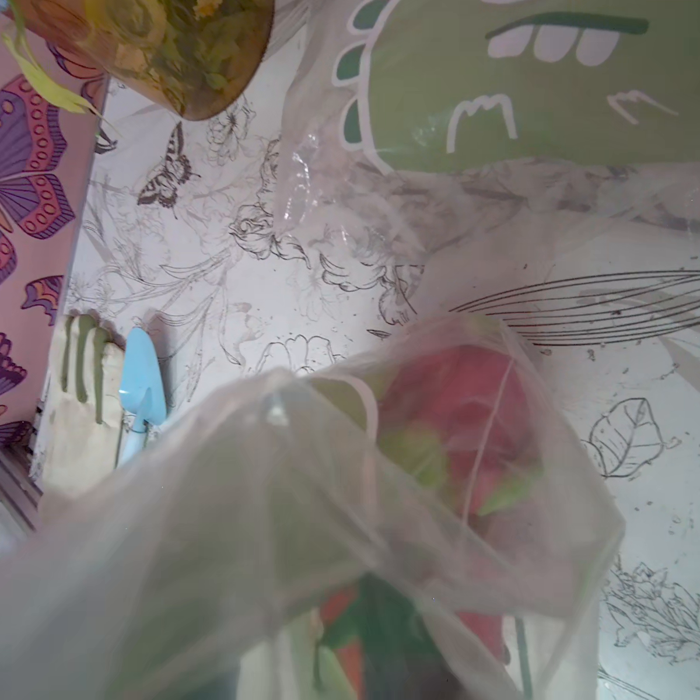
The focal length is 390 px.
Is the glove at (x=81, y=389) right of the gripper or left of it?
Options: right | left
left
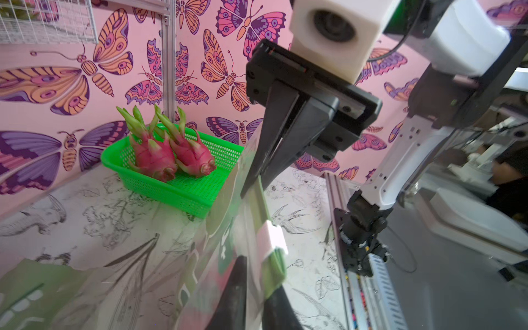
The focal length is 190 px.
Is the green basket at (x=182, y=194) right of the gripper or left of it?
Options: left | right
left
